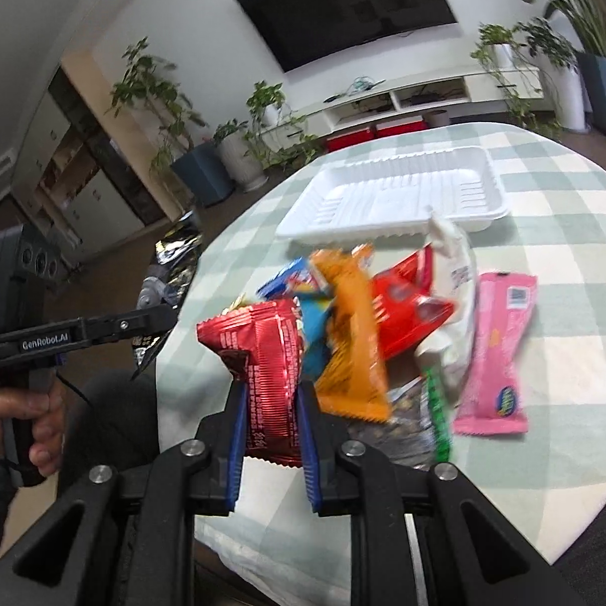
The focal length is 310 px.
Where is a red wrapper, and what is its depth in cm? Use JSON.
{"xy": [259, 341], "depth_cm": 11.3}
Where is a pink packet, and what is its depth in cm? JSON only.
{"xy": [490, 408], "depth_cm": 13.1}
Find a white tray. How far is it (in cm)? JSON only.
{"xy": [387, 196], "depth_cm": 37.1}
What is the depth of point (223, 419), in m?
0.091
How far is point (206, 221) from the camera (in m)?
2.382
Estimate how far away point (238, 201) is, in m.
2.319
